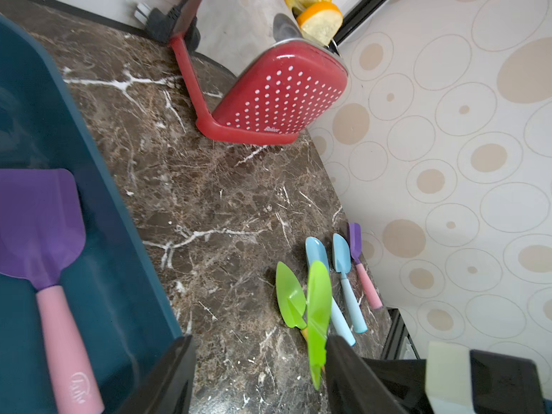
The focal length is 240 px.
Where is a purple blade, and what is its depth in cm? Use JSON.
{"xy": [29, 225], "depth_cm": 20.2}
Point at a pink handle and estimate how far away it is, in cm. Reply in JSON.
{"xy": [71, 376], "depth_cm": 17.8}
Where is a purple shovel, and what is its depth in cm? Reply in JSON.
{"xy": [355, 229], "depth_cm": 62.5}
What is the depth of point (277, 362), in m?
0.349
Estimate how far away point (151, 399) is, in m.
0.063
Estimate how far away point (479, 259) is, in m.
0.571
